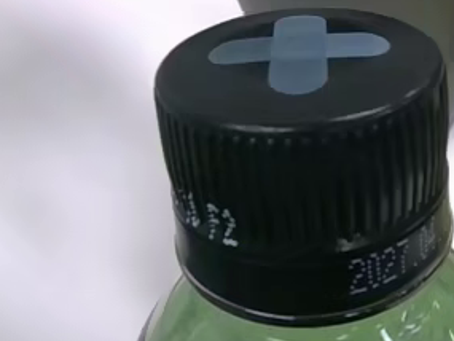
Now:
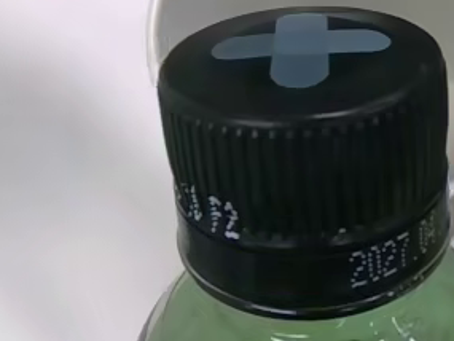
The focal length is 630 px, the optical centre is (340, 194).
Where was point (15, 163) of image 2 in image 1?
[28, 98]
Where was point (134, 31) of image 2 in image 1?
[155, 9]
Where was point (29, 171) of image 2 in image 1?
[40, 104]
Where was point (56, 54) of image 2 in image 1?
[84, 23]
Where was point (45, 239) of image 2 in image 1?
[43, 155]
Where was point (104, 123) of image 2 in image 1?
[116, 71]
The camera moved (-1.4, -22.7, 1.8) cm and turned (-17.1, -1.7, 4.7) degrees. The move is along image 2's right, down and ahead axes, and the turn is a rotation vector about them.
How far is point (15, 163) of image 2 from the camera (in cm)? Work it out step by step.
In image 1: (28, 98)
Lens distortion: small
With the camera's turn undone = (28, 98) rotated by (17.1, 1.7, -4.7) degrees = (9, -78)
Parallax in y = -78 - 163 = -241 px
Pixels from centre = -78 - 194 = -272 px
Depth = (focal length · move down - pixels from centre · move ahead) / parallax = (630 · (-22.7) - (-272) · 1.8) / (-241) = (-14301 - (-489.6)) / (-241) = -13811.4 / (-241) = 57.3 cm
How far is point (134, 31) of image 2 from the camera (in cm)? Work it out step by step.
In image 1: (155, 9)
Lens distortion: small
With the camera's turn undone = (155, 9) rotated by (17.1, 1.7, -4.7) degrees = (125, -201)
Parallax in y = -201 - 31 = -232 px
Pixels from centre = -201 - 194 = -395 px
Depth = (focal length · move down - pixels from centre · move ahead) / parallax = (630 · (-22.7) - (-395) · 1.8) / (-232) = (-14301 - (-711)) / (-232) = -13590 / (-232) = 58.6 cm
